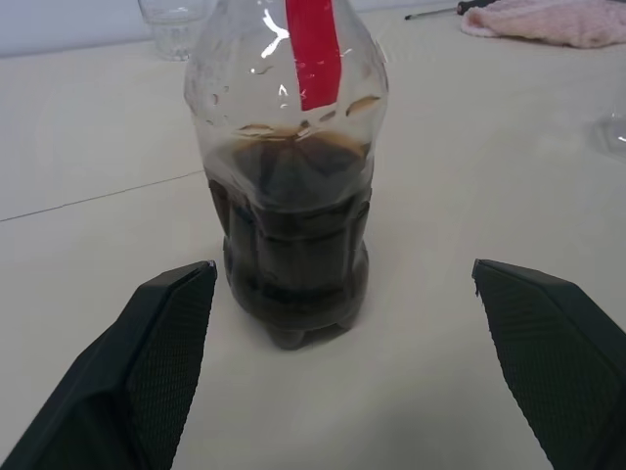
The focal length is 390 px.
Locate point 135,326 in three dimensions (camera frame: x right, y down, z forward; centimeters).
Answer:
(-3.1, 1.5, 6.6)

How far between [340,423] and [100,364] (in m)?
0.097

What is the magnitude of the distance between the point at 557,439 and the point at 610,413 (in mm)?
14

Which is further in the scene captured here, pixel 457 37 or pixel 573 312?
pixel 457 37

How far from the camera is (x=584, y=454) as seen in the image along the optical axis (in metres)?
0.063

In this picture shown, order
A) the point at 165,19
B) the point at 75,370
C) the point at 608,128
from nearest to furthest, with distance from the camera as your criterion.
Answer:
the point at 75,370
the point at 608,128
the point at 165,19

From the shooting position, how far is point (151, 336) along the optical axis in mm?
65

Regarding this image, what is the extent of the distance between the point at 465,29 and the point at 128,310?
61.4cm

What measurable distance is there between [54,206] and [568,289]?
0.272 metres

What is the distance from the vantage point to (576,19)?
470 millimetres

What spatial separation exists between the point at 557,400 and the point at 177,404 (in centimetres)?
7.1

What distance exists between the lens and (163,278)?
0.272 ft

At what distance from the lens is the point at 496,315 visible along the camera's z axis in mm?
92

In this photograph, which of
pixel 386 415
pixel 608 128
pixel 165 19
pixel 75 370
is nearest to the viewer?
pixel 75 370

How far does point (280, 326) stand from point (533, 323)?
9.6cm

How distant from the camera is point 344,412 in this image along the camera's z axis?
0.138 m

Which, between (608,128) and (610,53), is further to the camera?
(610,53)

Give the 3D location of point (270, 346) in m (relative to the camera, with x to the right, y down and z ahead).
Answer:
(-0.018, 0.046, 0.160)

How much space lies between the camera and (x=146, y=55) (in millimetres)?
468

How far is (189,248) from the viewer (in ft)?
0.670

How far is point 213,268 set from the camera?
0.333ft

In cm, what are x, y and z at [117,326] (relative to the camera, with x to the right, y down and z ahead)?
(-3.4, 1.6, 6.6)

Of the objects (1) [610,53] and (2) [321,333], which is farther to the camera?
(1) [610,53]
